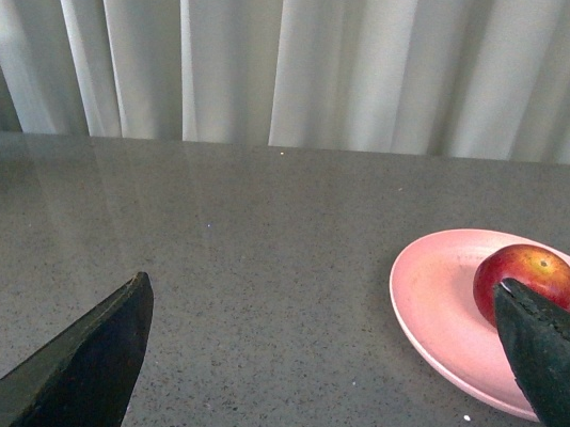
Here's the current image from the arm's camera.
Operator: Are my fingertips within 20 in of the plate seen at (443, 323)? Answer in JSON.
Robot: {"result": true}
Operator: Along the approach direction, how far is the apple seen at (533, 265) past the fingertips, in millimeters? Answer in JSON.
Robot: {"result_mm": 209}
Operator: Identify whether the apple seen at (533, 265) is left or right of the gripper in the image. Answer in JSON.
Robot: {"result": "right"}
